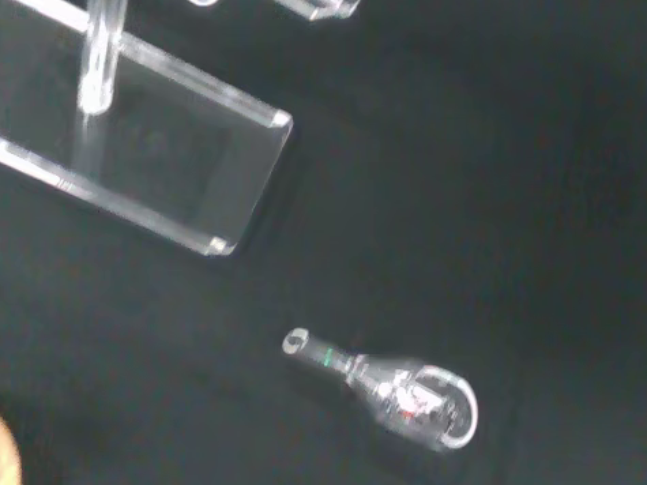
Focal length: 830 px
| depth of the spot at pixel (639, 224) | 54.6 centimetres. |
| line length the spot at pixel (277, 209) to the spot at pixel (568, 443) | 20.7 centimetres. |
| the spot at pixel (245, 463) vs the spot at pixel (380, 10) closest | The spot at pixel (245, 463). |
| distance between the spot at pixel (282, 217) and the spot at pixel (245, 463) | 13.5 centimetres. |
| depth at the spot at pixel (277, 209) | 46.4 centimetres. |
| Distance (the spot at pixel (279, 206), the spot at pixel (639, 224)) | 24.8 centimetres. |
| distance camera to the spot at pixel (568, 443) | 45.9 centimetres. |
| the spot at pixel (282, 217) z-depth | 46.3 centimetres. |
